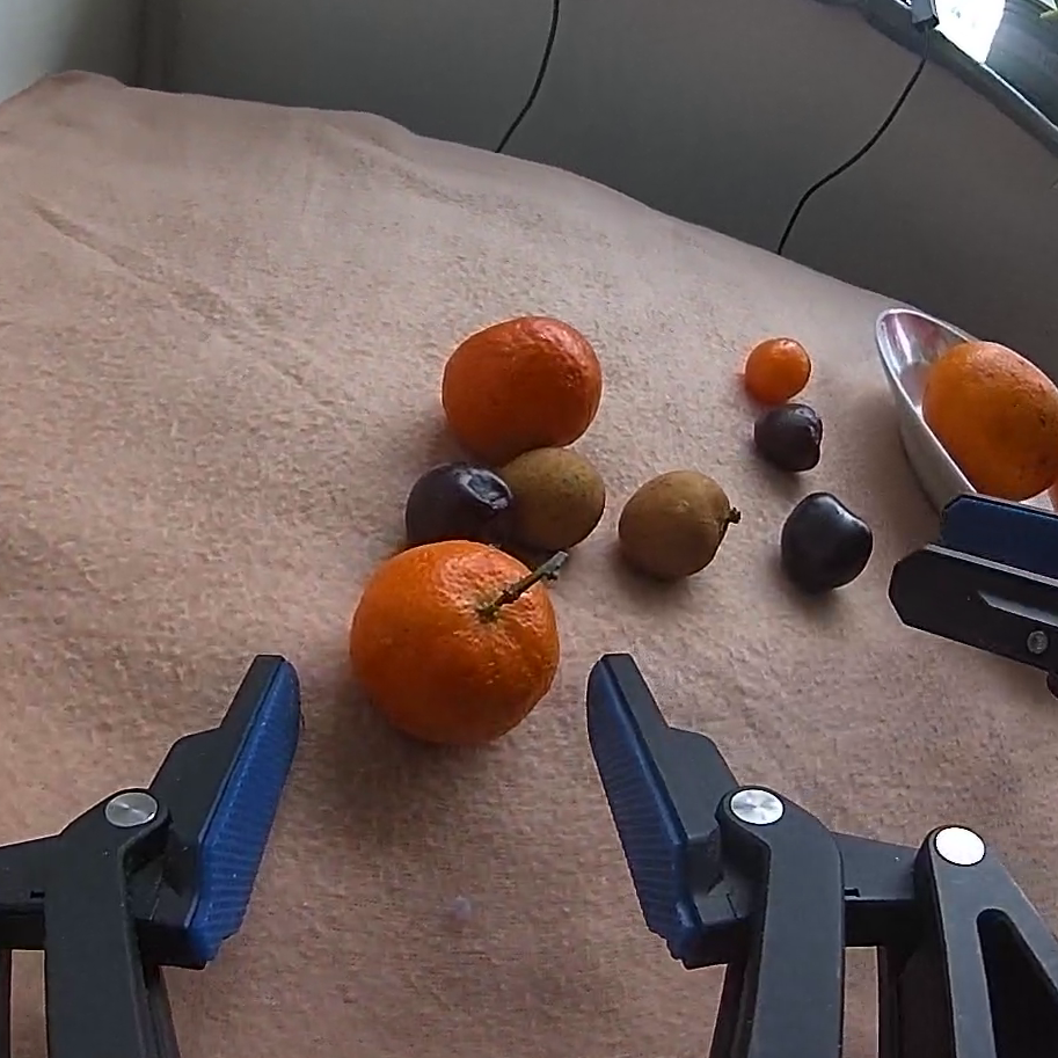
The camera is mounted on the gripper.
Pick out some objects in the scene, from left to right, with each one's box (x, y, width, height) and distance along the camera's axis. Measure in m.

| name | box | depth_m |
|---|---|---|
| dark purple fruit | [404, 464, 109, 81] | 0.147 |
| brown round fruit | [499, 447, 107, 106] | 0.161 |
| brown round fruit | [618, 470, 122, 111] | 0.163 |
| small orange tomato | [743, 337, 68, 69] | 0.236 |
| dark purple fruit | [753, 403, 70, 70] | 0.212 |
| dark purple fruit | [780, 492, 94, 102] | 0.177 |

